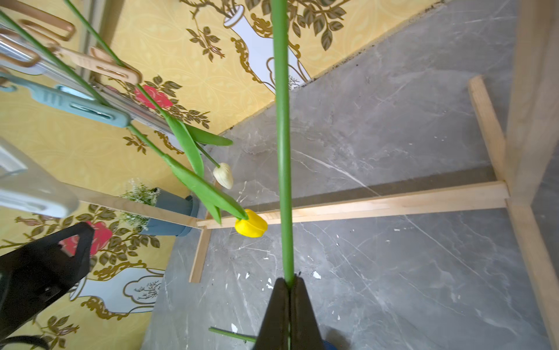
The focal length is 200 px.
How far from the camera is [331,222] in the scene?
319 millimetres

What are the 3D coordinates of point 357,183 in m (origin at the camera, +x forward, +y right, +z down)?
(0.312, 0.115, 0.012)

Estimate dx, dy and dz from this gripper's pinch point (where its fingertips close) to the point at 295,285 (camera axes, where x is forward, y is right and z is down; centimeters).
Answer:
(-1.2, 0.4, -0.8)

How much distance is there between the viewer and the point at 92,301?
0.58 meters

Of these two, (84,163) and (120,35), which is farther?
(84,163)

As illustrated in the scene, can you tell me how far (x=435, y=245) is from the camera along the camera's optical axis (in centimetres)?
22.2

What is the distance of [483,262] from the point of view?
0.633 ft

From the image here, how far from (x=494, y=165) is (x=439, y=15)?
0.26 metres

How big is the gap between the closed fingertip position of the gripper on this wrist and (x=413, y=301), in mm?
202

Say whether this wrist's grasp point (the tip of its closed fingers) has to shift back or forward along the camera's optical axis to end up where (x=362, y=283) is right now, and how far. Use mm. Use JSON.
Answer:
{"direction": "forward", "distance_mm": 162}

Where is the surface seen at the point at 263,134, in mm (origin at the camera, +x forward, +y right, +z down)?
(556, -61, -111)

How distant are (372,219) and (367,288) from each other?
8.4cm

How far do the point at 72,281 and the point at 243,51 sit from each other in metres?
0.51

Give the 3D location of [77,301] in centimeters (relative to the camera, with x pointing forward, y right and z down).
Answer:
(55.8, -59.4, 33.1)

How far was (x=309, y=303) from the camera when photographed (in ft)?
0.24

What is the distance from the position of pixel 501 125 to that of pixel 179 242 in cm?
79.8

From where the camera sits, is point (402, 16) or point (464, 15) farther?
point (402, 16)

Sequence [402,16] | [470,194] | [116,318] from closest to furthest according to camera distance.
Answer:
1. [470,194]
2. [402,16]
3. [116,318]

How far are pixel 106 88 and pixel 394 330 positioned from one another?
95.0 centimetres

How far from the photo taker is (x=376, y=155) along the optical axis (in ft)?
1.01

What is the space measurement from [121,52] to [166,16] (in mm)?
205

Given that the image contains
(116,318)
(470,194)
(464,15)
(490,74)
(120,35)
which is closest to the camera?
(470,194)

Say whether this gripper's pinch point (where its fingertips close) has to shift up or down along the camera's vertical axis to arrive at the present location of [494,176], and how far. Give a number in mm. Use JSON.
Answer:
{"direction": "up", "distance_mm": 51}

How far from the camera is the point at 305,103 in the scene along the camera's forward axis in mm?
483

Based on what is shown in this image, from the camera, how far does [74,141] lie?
1.992ft

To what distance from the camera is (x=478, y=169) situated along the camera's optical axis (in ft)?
0.72

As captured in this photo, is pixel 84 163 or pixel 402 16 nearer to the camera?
pixel 402 16
